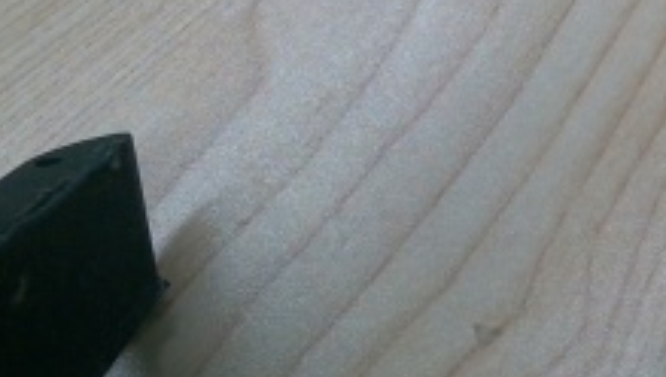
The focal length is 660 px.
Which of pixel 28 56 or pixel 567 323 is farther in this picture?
pixel 28 56

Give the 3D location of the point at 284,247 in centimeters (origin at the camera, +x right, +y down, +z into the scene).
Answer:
(-0.7, 0.8, 9.6)

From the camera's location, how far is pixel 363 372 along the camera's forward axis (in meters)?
0.088

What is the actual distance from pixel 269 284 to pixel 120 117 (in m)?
0.036

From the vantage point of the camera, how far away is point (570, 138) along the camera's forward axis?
0.317 ft

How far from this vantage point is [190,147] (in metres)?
0.103

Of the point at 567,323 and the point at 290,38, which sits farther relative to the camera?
the point at 290,38

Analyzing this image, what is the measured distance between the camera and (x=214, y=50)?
10.9 centimetres

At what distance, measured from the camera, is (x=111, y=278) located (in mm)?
77

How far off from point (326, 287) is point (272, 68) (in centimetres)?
3.6

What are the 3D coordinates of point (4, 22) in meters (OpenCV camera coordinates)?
(-0.052, -0.027, 0.114)

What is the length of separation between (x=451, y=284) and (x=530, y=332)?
0.041 feet

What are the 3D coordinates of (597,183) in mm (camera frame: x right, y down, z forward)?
(39, -1, 93)

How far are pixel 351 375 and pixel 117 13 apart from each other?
70 mm

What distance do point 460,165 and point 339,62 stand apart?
2.6 centimetres

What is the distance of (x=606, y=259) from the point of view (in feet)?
0.293

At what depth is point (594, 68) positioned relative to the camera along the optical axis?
100mm

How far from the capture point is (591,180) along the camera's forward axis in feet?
0.307

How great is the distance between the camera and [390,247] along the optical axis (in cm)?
9.4

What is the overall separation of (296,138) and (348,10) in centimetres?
2.4
